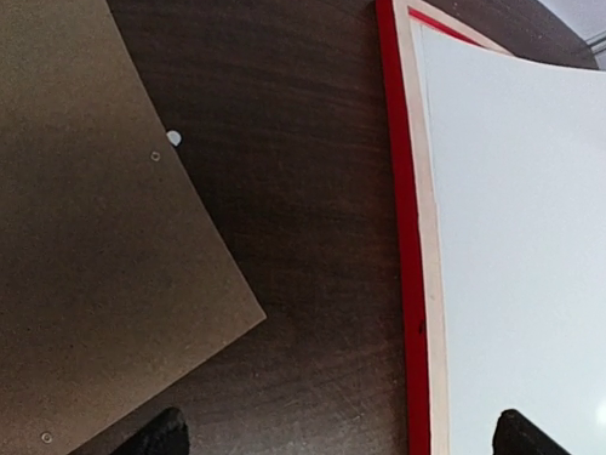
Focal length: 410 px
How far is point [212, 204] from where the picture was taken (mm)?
Depth: 193 mm.
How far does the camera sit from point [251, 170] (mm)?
207 mm from the camera.
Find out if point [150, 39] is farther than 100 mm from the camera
Yes
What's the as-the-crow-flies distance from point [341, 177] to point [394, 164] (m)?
The distance is about 0.043 m.
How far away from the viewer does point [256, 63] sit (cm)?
Close to 22.1 cm.
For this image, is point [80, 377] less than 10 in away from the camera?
Yes
